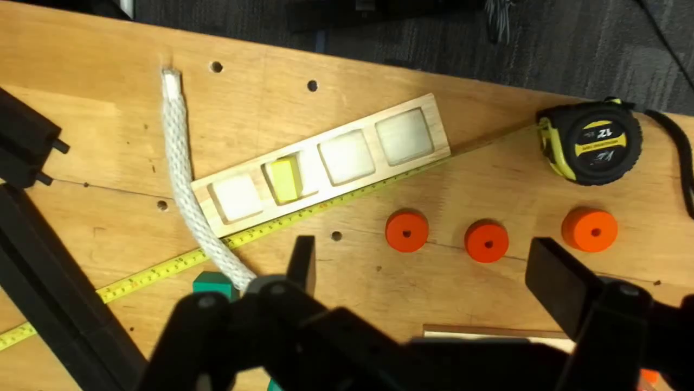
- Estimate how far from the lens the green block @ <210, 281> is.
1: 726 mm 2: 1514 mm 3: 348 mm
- 3
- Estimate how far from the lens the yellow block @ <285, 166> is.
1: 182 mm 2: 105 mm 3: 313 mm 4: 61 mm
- 3
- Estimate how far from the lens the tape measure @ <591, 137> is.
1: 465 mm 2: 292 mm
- 2
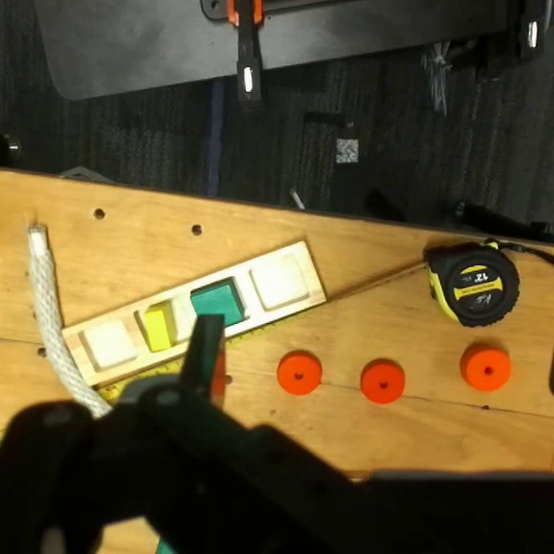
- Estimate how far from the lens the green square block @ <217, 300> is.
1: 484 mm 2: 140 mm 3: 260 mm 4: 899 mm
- 1
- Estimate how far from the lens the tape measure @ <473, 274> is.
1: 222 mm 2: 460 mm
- 2
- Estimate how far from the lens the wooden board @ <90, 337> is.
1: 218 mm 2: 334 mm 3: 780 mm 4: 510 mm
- 4
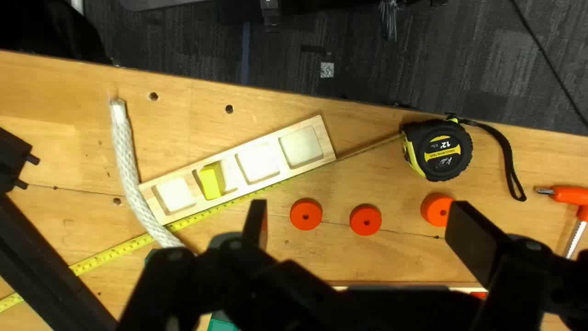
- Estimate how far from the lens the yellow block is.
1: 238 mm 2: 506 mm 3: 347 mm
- 3
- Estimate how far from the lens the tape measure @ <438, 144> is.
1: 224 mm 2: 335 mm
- 2
